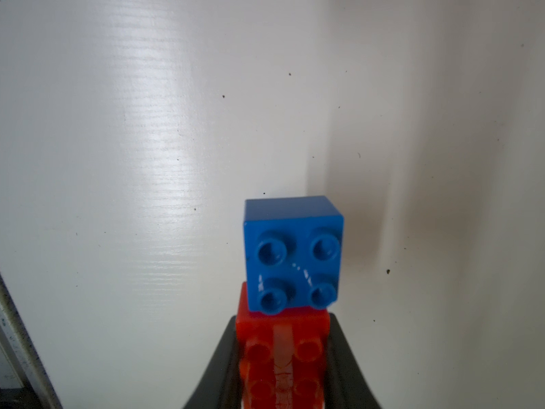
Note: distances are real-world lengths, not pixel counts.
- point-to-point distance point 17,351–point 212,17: 31.0 centimeters
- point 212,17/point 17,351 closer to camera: point 212,17
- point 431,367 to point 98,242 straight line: 33.9 centimeters
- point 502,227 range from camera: 18.7 centimeters
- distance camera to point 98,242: 17.9 centimeters
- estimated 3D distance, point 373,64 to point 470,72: 6.5 centimeters
